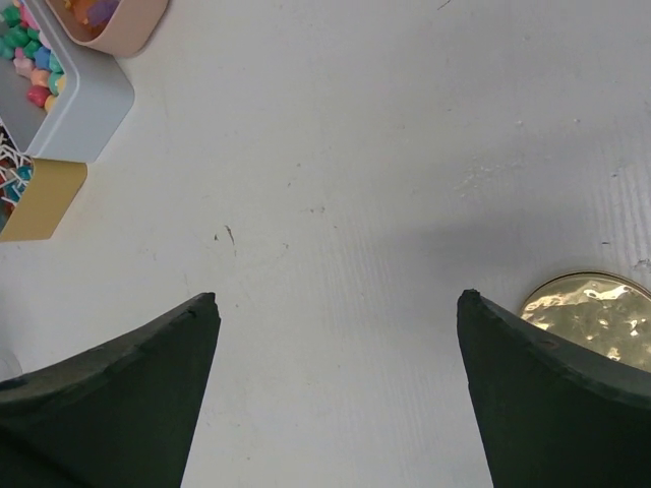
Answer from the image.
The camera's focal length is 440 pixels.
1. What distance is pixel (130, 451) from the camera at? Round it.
The depth is 9 centimetres.
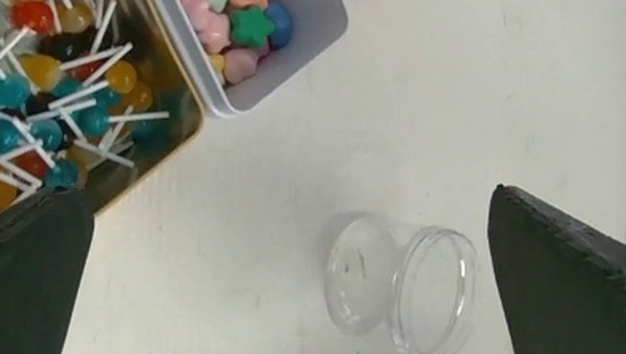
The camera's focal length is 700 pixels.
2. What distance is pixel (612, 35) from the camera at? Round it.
The depth is 77 centimetres.
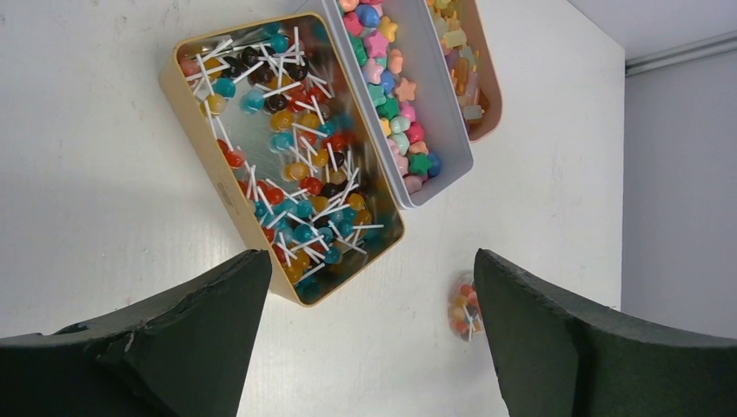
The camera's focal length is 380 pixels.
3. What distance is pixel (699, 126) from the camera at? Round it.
The depth is 73 centimetres.
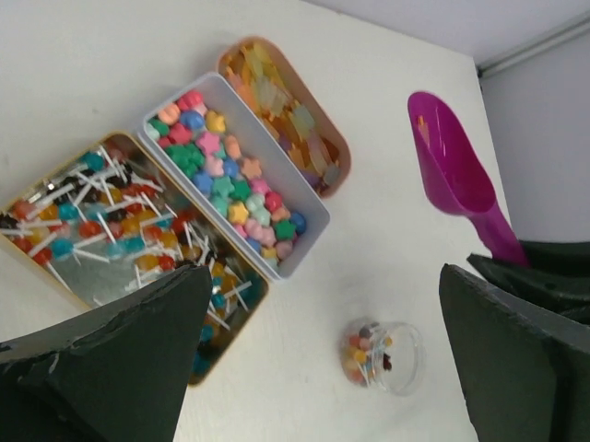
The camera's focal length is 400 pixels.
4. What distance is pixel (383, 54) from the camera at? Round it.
The depth is 62 centimetres.
